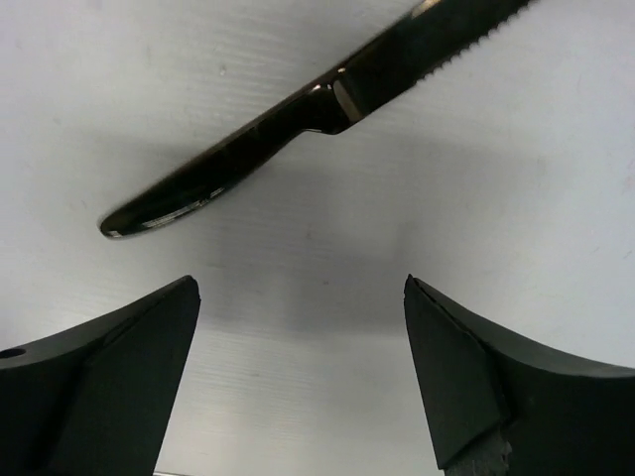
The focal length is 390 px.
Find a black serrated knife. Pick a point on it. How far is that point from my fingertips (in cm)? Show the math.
Where the fingertips would meet: pixel (301, 287), depth ≈ 14.9 cm
Black serrated knife: pixel (438, 29), depth ≈ 11.7 cm
Forward = object depth - fingertip depth = 11.7 - 14.9 = -3.2 cm
Right of the fingertips ≈ 4.3 cm
Down from the fingertips ≈ -8.2 cm
Total distance = √(forward² + right² + down²) = √((-3.2)² + 4.3² + (-8.2)²) = 9.8 cm
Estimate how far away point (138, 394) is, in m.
0.10
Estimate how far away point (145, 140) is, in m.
0.14
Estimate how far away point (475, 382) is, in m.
0.09
